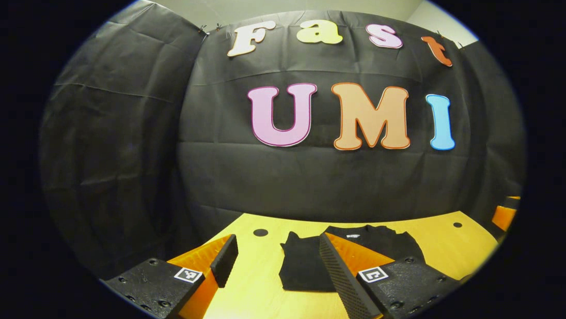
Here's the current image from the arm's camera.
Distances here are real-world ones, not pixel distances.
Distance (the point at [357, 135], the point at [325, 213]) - 37.7 cm
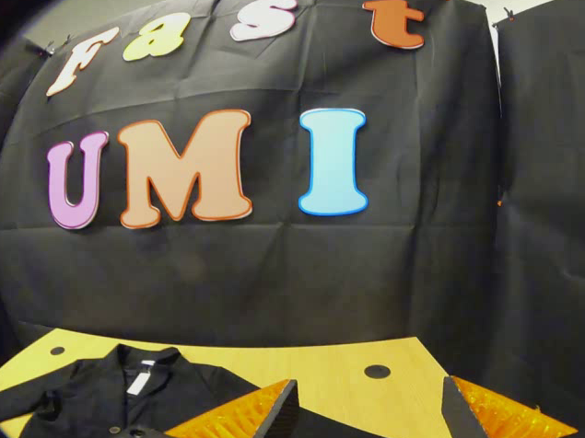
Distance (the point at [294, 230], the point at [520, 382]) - 81.3 cm
